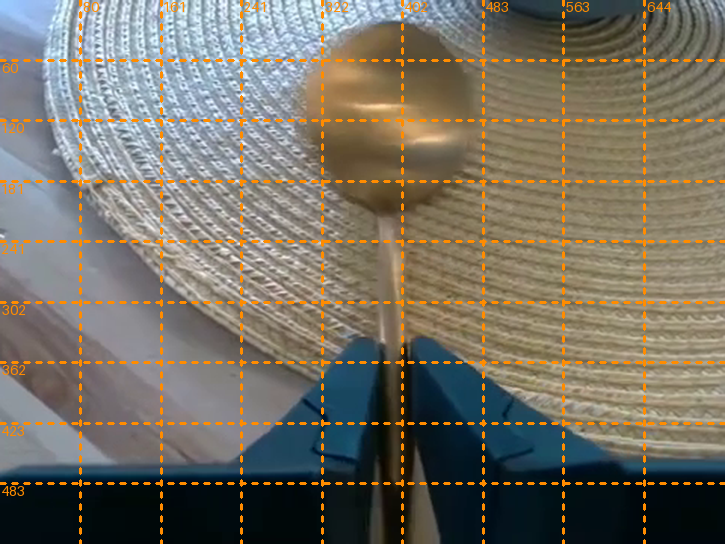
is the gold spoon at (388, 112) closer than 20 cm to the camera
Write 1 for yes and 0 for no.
1
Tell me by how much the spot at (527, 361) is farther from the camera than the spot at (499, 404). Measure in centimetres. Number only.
3.1
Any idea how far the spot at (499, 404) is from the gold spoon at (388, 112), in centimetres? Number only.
8.7
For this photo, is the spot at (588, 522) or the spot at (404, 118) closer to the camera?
spot at (588, 522)
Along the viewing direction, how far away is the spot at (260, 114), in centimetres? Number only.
14.0
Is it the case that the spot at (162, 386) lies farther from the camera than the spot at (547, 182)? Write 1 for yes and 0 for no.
0
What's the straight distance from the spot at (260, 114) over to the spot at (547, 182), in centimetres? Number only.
8.2
